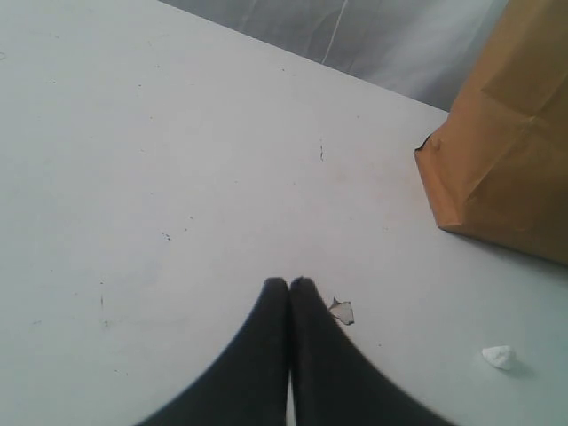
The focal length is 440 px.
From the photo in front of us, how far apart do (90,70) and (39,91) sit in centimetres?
6.7

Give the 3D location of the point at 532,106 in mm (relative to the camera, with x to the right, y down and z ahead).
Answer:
(204, -71, 361)

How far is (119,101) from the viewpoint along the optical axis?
1.384 ft

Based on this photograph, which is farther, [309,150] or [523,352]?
[309,150]

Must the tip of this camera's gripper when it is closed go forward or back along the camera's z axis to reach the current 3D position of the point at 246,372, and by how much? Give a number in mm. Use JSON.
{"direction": "back", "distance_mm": 46}

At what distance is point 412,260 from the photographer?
1.298 feet

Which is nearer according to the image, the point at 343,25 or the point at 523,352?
the point at 523,352

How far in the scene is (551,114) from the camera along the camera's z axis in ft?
1.16

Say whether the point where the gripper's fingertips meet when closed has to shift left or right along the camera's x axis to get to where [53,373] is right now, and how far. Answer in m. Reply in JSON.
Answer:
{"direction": "left", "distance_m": 0.116}

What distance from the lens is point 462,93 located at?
1.504 feet

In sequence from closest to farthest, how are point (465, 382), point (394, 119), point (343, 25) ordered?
point (465, 382) < point (394, 119) < point (343, 25)

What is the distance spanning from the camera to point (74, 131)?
367mm

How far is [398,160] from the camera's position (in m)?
0.53

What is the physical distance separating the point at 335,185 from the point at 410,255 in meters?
0.10

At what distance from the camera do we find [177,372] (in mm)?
243

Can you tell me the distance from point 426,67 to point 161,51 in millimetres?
433

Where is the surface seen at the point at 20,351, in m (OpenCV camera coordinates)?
(-0.132, 0.080, 0.223)

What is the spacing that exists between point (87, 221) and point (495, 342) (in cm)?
32.6

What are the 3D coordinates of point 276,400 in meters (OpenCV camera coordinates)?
(-0.001, 0.031, 0.066)

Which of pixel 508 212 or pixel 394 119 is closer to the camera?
pixel 508 212

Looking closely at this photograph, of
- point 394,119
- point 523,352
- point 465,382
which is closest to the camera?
point 465,382

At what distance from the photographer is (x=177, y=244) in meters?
0.31

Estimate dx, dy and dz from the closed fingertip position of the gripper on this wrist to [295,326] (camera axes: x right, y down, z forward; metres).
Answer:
(0.001, -0.004, -0.029)

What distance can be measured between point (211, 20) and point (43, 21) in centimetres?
28.5

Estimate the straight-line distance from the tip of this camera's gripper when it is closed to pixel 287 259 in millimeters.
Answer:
223

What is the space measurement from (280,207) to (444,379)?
18.2 centimetres

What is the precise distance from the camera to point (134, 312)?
26.2cm
